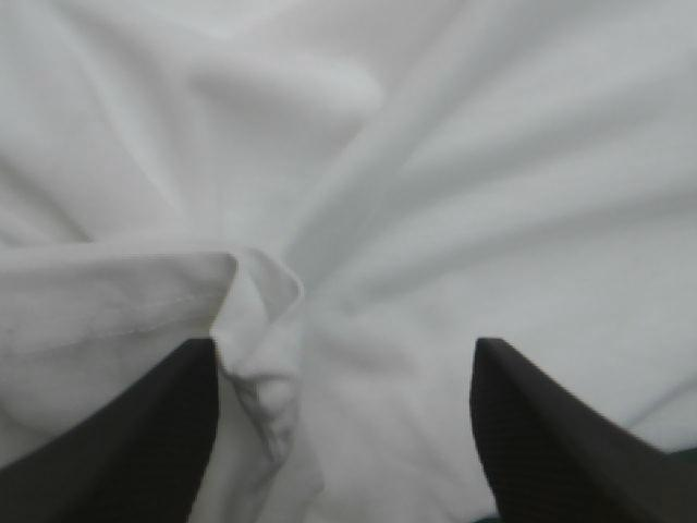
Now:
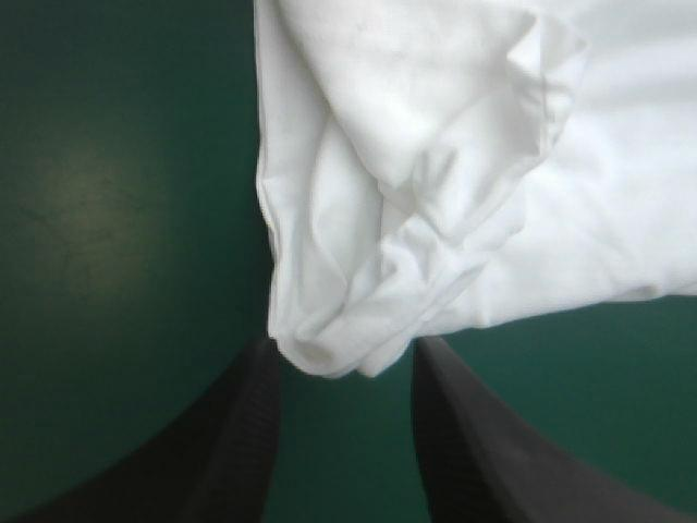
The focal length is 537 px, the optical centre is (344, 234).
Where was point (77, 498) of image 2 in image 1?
on the gripper
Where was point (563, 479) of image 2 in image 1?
on the gripper
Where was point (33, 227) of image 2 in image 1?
out of view
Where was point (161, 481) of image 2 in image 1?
on the gripper
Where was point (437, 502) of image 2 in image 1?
on the gripper
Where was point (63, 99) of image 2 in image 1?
out of view
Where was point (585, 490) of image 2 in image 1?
on the gripper
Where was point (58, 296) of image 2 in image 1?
out of view
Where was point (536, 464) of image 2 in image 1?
on the gripper
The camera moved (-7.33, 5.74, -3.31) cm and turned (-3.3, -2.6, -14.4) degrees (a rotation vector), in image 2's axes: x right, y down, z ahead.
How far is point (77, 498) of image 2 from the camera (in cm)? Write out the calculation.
Match in image 1: it moves with the camera, so can't triangulate
Estimated depth ≈ 6.2 cm
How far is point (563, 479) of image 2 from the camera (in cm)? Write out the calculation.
Match in image 1: it moves with the camera, so can't triangulate
Estimated depth ≈ 6.7 cm
